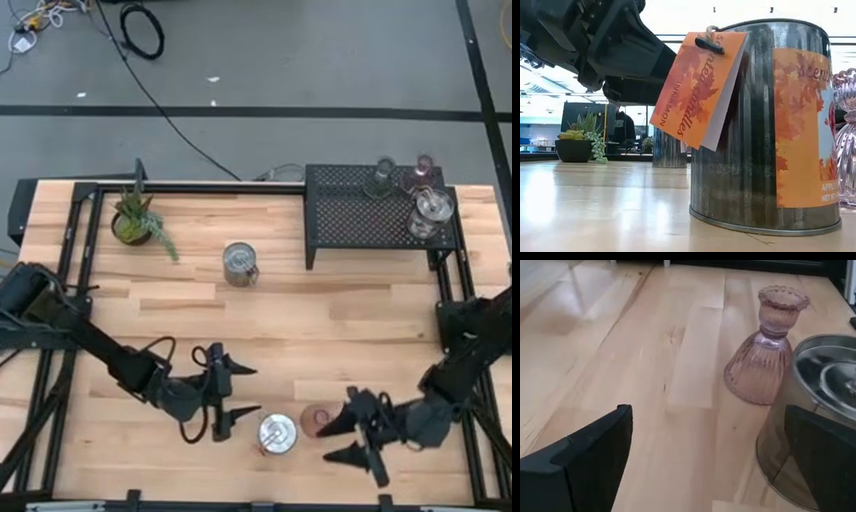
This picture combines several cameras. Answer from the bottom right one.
> Gripper tips nearest to the tin near column 850, row 411 or the holder near column 764, row 348?
[A] the holder
[B] the tin
[B]
